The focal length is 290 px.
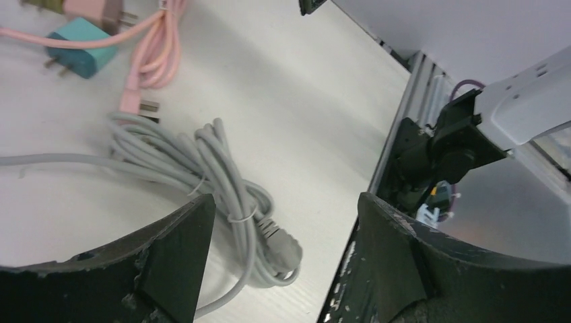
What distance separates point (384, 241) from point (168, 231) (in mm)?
77

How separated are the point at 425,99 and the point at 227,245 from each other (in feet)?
1.527

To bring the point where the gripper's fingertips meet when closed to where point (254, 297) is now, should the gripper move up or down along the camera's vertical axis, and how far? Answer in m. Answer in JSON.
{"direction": "down", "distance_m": 0.117}

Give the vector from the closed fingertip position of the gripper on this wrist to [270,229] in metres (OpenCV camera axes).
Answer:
(-0.016, 0.041, 0.112)

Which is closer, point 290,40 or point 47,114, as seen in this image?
point 47,114

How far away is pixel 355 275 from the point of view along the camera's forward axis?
1.151 feet

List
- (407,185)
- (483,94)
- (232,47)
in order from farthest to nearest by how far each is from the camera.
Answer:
1. (407,185)
2. (232,47)
3. (483,94)

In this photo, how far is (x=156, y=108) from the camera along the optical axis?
0.290m

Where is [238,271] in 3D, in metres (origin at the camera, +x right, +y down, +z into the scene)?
(-0.052, 0.109, 0.291)

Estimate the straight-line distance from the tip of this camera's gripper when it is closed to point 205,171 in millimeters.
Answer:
113

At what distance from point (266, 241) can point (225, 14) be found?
0.316 metres

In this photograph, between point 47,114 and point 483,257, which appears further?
point 47,114

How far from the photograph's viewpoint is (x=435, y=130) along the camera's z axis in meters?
0.376

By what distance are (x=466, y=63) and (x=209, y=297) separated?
0.642 m

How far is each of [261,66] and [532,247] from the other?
60.0 centimetres

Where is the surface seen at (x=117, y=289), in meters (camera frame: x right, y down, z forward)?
(-0.038, 0.028, 0.064)

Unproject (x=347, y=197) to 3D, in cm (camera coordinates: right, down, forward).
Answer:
(7.6, 4.6, 38.7)

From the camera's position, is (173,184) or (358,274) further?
(358,274)

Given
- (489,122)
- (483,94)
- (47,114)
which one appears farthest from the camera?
(483,94)

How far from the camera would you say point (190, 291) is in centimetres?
11.1

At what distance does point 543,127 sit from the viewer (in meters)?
0.288

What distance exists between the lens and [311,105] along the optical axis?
415 millimetres

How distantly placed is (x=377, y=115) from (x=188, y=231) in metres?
0.420

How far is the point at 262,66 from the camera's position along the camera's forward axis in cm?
39.9

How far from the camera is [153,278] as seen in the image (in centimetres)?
8.1

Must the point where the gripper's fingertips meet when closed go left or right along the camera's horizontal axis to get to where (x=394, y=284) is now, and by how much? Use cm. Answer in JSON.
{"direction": "right", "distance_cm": 3.8}

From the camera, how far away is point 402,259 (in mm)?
92
